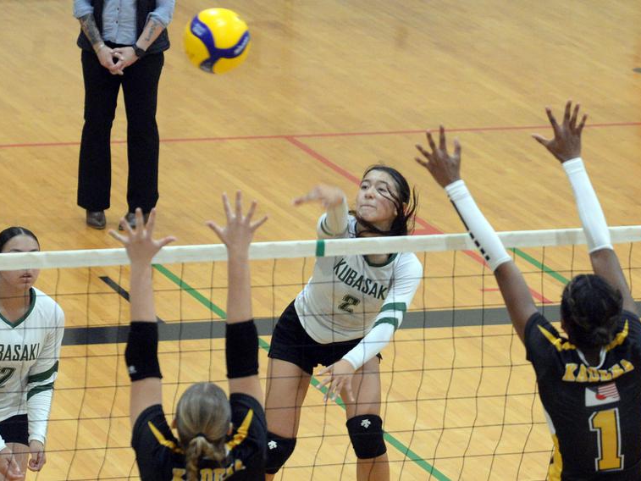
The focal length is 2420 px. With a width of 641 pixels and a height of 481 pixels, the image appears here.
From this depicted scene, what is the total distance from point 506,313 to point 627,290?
7.27m

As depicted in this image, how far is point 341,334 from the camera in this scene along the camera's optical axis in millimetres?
11262

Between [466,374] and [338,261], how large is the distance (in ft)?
11.2

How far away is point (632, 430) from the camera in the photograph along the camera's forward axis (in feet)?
25.5

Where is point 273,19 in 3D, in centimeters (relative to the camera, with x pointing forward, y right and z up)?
(2921, -57, 268)

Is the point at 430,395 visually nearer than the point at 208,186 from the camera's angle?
Yes

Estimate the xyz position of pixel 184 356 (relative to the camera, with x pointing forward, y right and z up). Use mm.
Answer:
(14504, -818, -699)

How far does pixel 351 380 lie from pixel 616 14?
69.1 ft

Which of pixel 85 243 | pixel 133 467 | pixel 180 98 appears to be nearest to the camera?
pixel 133 467

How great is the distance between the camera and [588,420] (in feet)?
25.3

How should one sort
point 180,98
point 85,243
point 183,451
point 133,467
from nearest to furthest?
point 183,451
point 133,467
point 85,243
point 180,98

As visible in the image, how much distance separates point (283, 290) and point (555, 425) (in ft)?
28.4

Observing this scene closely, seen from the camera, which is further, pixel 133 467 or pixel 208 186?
pixel 208 186

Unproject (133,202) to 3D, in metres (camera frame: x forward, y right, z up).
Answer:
(18.02, -1.39, 0.28)

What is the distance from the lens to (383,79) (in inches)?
1000

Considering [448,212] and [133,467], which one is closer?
[133,467]

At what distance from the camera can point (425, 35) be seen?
2870cm

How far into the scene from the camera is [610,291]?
765cm

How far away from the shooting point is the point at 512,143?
2210 cm

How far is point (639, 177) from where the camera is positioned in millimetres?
20674

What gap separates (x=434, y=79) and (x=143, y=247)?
1785cm

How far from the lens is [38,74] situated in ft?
80.0

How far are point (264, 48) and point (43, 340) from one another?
16650 millimetres
